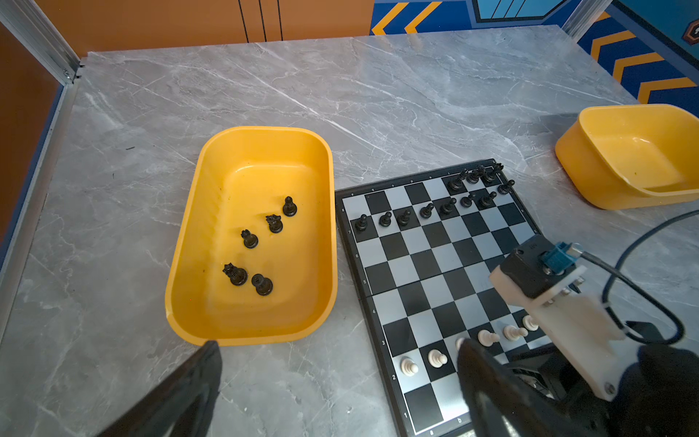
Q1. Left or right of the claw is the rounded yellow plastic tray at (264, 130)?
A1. Left.

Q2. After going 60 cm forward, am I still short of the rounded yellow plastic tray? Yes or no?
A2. No.

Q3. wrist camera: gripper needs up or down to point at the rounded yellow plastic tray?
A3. Up.

